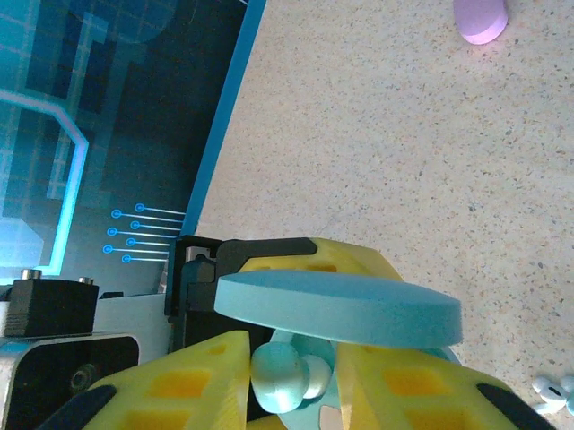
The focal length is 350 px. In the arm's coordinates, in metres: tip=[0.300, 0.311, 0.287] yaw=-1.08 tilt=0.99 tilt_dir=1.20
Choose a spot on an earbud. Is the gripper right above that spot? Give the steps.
Earbud: pixel (278, 376)
Where the gripper would land: (300, 347)
Offset right in the image ≈ -0.002 m
Offset up in the image ≈ -0.007 m
Image right, in the arm's axes = (cos(yaw), sin(yaw)) = (cos(-1.08), sin(-1.08)) = (0.471, -0.882)
Image up, in the arm's axes = (-sin(yaw), cos(yaw)) = (0.882, 0.471)
Move = offset right × image right + offset up × image up = -0.002 × (0.471, -0.882) + (-0.007) × (0.882, 0.471) = (-0.007, -0.002) m
Target = tip + move = (0.300, 0.311) + (-0.007, -0.002) = (0.293, 0.309) m
Length of the move = √((-0.007)² + (-0.002)²) = 0.007 m
Lined up (within 0.02 m)? 0.007 < 0.02, so yes
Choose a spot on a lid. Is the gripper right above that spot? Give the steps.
Lid: pixel (341, 309)
Where the gripper would land: (300, 347)
Offset right in the image ≈ 0.030 m
Offset up in the image ≈ 0.011 m
Image right, in the arm's axes = (cos(yaw), sin(yaw)) = (cos(-1.08), sin(-1.08)) = (0.471, -0.882)
Image up, in the arm's axes = (-sin(yaw), cos(yaw)) = (0.882, 0.471)
Move = offset right × image right + offset up × image up = 0.030 × (0.471, -0.882) + 0.011 × (0.882, 0.471) = (0.024, -0.021) m
Target = tip + move = (0.300, 0.311) + (0.024, -0.021) = (0.324, 0.290) m
Length of the move = √(0.024² + (-0.021)²) = 0.032 m
Lined up (within 0.02 m)? 0.032 ≥ 0.02, so no
